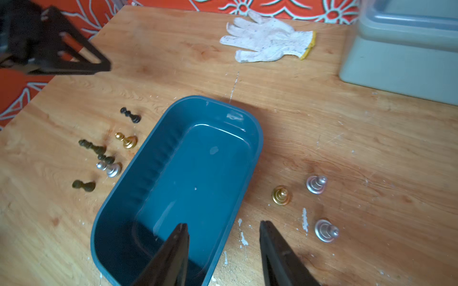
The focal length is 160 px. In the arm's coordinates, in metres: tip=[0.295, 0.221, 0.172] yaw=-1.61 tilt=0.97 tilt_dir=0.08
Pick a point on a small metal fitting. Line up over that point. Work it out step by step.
Small metal fitting: at (317, 182)
Where the gripper would land: (243, 231)
Error right in the image ≈ 0.103 m
Error up in the image ≈ 0.055 m
Image right, in the arm's axes = (cos(yaw), sin(yaw)) = (cos(-1.61), sin(-1.61)) = (-0.039, -0.999)
Image up, in the arm's axes = (-sin(yaw), cos(yaw)) = (0.999, -0.039)
Move = error right × image right + error up × image up = 0.103 × (-0.039, -0.999) + 0.055 × (0.999, -0.039) = (0.051, -0.105) m
Target = tip + move = (0.295, 0.221) + (0.051, -0.105) = (0.346, 0.116) m
Distance to move = √(0.051² + (-0.105)²) = 0.117 m
Lined up before moving (within 0.02 m)? 0.117 ≥ 0.02, so no
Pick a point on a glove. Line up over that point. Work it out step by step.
Glove: at (269, 37)
Where the gripper would land: (243, 231)
Error right in the image ≈ 0.079 m
Error up in the image ≈ 0.377 m
Image right, in the arm's axes = (cos(yaw), sin(yaw)) = (cos(-1.61), sin(-1.61)) = (-0.039, -0.999)
Image up, in the arm's axes = (-sin(yaw), cos(yaw)) = (0.999, -0.039)
Move = error right × image right + error up × image up = 0.079 × (-0.039, -0.999) + 0.377 × (0.999, -0.039) = (0.374, -0.094) m
Target = tip + move = (0.295, 0.221) + (0.374, -0.094) = (0.669, 0.127) m
Distance to move = √(0.374² + (-0.094)²) = 0.386 m
Lined up before moving (within 0.02 m)? 0.386 ≥ 0.02, so no
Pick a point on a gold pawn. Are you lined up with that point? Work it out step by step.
Gold pawn: at (129, 141)
Where the gripper would land: (243, 231)
Error right in the image ≈ -0.221 m
Error up in the image ≈ 0.146 m
Image right, in the arm's axes = (cos(yaw), sin(yaw)) = (cos(-1.61), sin(-1.61)) = (-0.039, -0.999)
Image up, in the arm's axes = (-sin(yaw), cos(yaw)) = (0.999, -0.039)
Move = error right × image right + error up × image up = -0.221 × (-0.039, -0.999) + 0.146 × (0.999, -0.039) = (0.154, 0.215) m
Target = tip + move = (0.295, 0.221) + (0.154, 0.215) = (0.449, 0.436) m
Distance to move = √(0.154² + 0.215²) = 0.264 m
Lined up (within 0.02 m)? 0.264 ≥ 0.02, so no
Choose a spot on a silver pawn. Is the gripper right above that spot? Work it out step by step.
Silver pawn: at (113, 168)
Where the gripper would land: (243, 231)
Error right in the image ≈ -0.242 m
Error up in the image ≈ 0.096 m
Image right, in the arm's axes = (cos(yaw), sin(yaw)) = (cos(-1.61), sin(-1.61)) = (-0.039, -0.999)
Image up, in the arm's axes = (-sin(yaw), cos(yaw)) = (0.999, -0.039)
Move = error right × image right + error up × image up = -0.242 × (-0.039, -0.999) + 0.096 × (0.999, -0.039) = (0.105, 0.238) m
Target = tip + move = (0.295, 0.221) + (0.105, 0.238) = (0.400, 0.459) m
Distance to move = √(0.105² + 0.238²) = 0.260 m
Lined up (within 0.02 m)? 0.260 ≥ 0.02, so no
